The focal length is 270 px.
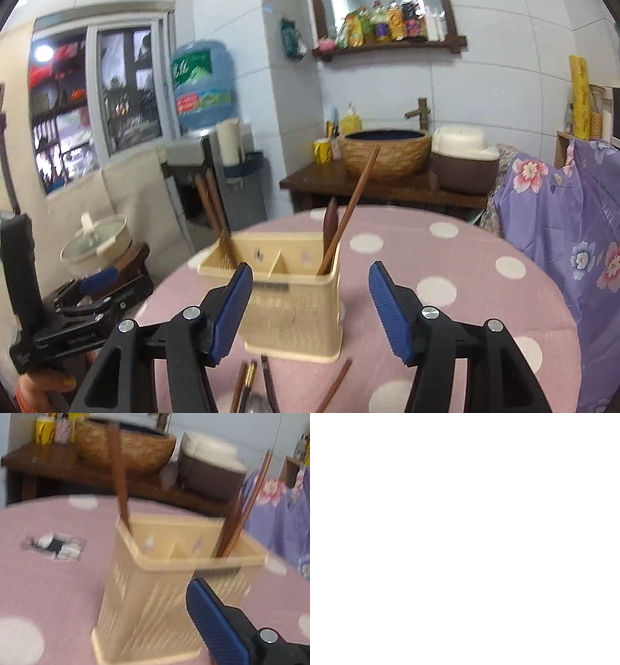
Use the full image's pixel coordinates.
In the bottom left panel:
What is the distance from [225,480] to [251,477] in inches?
7.64

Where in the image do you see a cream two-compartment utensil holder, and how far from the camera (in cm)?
(166,588), 20.3 cm

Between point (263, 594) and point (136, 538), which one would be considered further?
point (263, 594)

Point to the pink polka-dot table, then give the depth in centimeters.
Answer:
[16,596], 29.9 centimeters

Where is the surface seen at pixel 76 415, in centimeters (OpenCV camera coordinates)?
(-32.1, -53.6, 101.7)

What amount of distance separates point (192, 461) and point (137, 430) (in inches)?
14.63

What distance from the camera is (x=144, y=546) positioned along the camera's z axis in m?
0.257

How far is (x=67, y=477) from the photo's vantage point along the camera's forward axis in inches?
30.73

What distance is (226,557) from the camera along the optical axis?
0.289 m

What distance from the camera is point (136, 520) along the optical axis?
24.0cm

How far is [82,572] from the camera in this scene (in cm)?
38.7

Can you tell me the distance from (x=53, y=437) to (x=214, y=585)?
3.345ft

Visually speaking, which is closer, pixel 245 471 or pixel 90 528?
pixel 90 528

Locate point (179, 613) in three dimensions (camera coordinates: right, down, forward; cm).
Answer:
(2.4, 6.6, 23.2)

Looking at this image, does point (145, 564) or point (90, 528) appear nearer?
point (145, 564)

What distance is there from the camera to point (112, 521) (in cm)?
55.7

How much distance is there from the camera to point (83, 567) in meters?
0.396

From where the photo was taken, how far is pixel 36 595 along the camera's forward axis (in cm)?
31.4

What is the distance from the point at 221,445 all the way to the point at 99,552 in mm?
541
